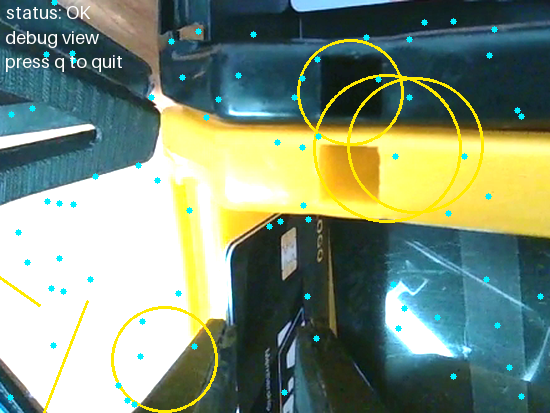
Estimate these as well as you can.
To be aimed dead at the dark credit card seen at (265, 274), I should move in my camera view up.
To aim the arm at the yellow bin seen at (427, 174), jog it 1.6 cm to the right and 4.9 cm up.
